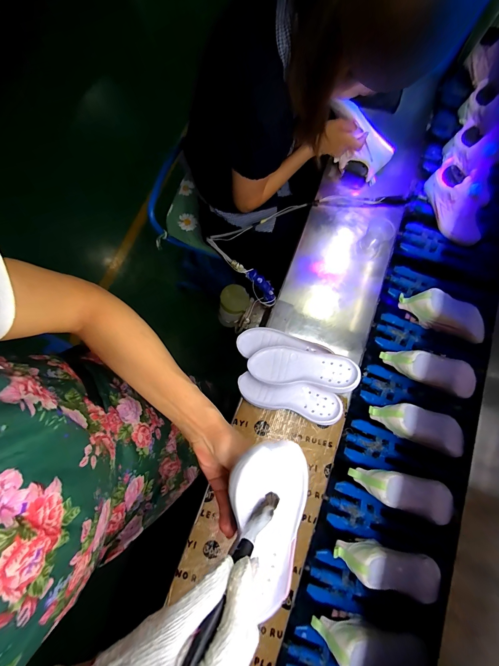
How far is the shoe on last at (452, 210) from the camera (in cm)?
71.2
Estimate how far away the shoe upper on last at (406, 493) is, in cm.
59.3
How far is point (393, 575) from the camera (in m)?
0.514
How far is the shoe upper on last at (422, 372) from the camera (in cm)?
64.5
